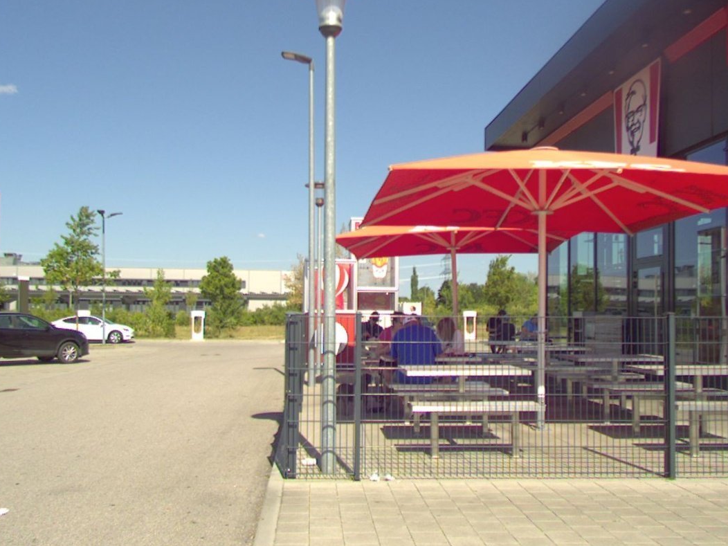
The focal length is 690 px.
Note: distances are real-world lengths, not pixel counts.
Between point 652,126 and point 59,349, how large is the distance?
17429 millimetres

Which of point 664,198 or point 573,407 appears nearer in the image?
point 664,198

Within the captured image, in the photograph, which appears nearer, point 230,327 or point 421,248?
point 421,248

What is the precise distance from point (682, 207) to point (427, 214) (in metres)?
3.12

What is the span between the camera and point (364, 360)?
5.35 meters

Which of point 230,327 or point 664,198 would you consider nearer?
point 664,198

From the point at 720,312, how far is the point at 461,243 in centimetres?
1139

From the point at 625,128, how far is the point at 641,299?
3374 millimetres

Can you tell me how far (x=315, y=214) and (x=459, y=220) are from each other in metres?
3.44

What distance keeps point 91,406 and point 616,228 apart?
851cm

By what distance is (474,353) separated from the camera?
29.3 feet

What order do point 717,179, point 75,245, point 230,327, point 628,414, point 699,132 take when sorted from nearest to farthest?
point 717,179 < point 628,414 < point 699,132 < point 75,245 < point 230,327

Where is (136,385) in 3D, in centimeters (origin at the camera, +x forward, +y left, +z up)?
(1451, 488, -234)

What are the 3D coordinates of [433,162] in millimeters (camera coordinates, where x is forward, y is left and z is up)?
(6094, -600, 937)

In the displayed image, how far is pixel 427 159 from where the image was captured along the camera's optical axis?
246 inches

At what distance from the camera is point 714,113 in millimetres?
11560

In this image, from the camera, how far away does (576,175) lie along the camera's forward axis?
8.63 meters

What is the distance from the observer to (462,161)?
623 centimetres

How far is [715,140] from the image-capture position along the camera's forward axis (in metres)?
11.7

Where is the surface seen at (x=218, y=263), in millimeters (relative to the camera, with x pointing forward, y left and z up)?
(48383, 10331, 648)

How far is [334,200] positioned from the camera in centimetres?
570

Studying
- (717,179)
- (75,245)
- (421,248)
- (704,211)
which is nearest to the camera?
(717,179)

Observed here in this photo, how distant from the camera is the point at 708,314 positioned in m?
20.0
